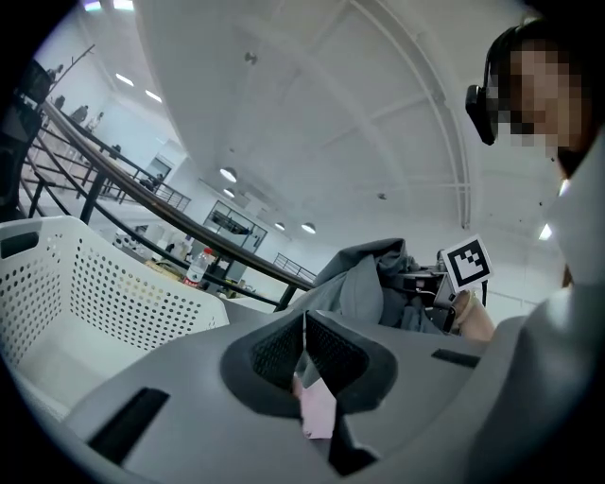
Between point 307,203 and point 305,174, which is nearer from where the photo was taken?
point 305,174

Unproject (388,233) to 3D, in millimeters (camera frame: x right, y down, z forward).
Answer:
(2517, -190, 3950)

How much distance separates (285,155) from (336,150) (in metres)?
1.490

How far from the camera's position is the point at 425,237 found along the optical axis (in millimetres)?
3084

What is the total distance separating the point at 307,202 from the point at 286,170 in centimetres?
150.1

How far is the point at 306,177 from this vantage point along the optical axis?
4.086 m

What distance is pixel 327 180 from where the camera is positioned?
3.815m

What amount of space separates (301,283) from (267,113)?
3.622 meters

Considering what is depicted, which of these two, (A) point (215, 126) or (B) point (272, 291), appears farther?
(B) point (272, 291)

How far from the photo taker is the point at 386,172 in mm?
2710

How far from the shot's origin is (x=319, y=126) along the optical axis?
250.2cm

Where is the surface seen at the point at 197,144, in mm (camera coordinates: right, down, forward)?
(-3207, -2887, 3214)

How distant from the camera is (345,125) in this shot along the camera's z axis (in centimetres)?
223.7

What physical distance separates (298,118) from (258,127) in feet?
3.801

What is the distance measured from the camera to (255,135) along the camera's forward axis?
324.1cm

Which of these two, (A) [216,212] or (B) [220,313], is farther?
(A) [216,212]

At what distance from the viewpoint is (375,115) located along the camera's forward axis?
5.840 feet

